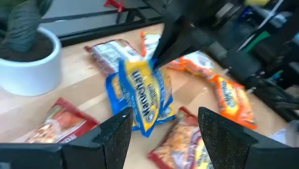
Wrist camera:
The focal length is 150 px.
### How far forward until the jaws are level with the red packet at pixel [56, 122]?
Approximately 85 mm

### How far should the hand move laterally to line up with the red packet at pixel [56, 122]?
Left by 145 mm

